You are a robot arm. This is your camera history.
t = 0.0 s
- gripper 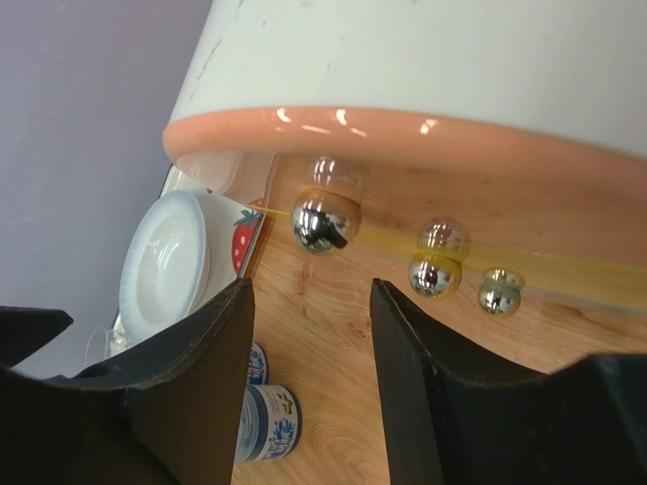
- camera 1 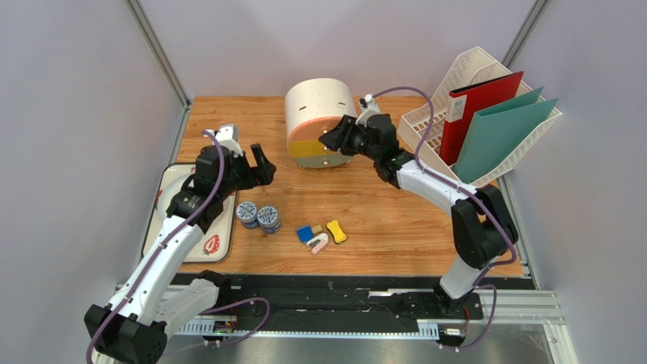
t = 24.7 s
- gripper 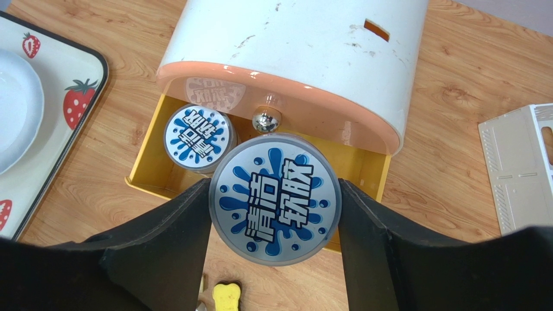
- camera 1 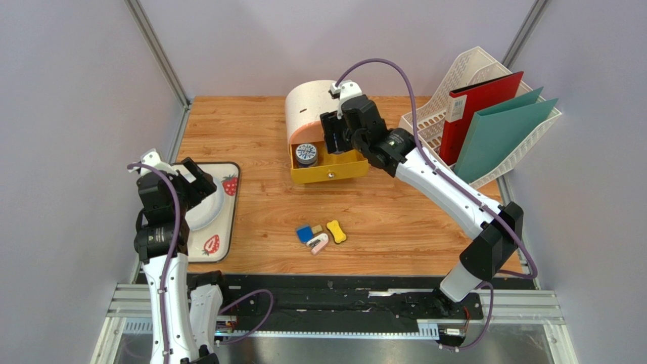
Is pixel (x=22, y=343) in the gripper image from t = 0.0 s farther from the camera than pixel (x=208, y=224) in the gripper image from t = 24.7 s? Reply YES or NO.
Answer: YES
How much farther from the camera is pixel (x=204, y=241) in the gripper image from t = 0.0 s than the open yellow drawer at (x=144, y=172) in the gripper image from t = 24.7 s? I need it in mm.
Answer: 241
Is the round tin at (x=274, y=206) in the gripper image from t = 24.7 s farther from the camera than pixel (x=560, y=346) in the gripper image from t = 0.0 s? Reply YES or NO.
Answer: NO
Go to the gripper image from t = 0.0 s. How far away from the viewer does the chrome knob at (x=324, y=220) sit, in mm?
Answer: 129
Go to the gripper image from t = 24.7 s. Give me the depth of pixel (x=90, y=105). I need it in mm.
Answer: 423
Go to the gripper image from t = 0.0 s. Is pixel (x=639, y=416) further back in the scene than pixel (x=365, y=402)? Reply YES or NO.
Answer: NO
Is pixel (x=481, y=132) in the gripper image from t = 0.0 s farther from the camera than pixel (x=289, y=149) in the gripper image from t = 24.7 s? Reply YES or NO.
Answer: NO
